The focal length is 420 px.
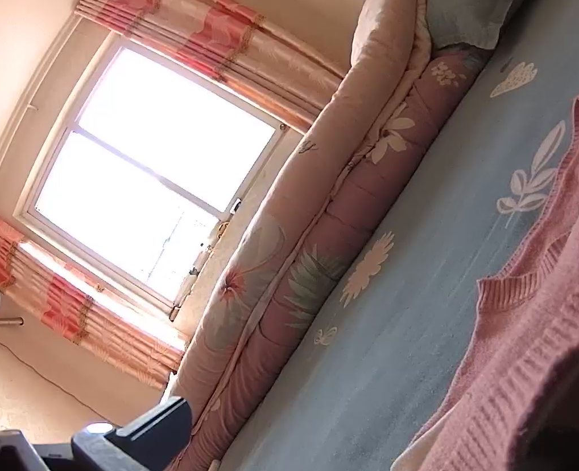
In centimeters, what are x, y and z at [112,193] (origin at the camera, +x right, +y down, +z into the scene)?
(-116.1, -30.2, 261.3)

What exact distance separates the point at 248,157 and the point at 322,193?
5.821ft

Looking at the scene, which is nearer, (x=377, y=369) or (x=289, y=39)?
(x=377, y=369)

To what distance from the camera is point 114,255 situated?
8.704 ft

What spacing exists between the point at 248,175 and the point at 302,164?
1683 millimetres

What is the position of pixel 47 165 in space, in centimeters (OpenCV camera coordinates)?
(-166.8, -53.9, 256.6)

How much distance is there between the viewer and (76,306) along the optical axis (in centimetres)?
239.6

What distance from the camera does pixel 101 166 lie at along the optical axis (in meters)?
2.595

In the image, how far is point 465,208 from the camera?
1.527ft

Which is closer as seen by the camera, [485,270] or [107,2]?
[485,270]

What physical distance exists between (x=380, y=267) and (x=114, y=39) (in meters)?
2.644

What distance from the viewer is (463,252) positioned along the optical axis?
41.0cm

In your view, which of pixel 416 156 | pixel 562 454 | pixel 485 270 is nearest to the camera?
pixel 562 454

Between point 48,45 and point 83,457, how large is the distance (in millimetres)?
3060

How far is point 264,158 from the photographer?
98.51 inches

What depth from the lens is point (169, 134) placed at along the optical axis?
257.1cm

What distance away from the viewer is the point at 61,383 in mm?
2312

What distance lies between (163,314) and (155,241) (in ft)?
1.521

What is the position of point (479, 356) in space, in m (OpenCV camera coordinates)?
(0.135, 0.084, 0.272)

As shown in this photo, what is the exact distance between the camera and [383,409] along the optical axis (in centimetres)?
35.9

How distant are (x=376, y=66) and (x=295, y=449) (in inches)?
29.69

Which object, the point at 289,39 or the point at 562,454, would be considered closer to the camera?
the point at 562,454

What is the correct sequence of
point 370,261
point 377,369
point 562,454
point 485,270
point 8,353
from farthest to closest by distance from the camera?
1. point 8,353
2. point 370,261
3. point 377,369
4. point 485,270
5. point 562,454
